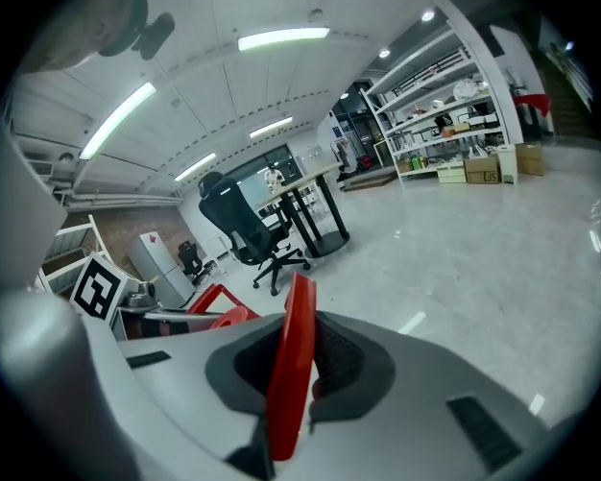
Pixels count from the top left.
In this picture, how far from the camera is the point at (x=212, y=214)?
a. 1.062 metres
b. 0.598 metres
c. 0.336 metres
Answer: a
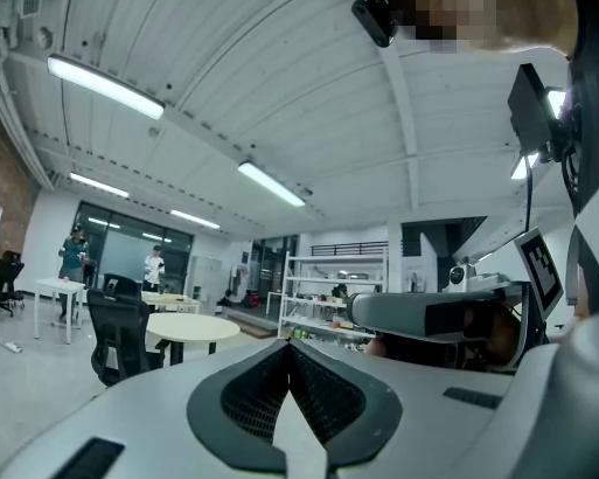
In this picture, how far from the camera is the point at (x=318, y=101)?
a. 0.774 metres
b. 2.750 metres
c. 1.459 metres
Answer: c
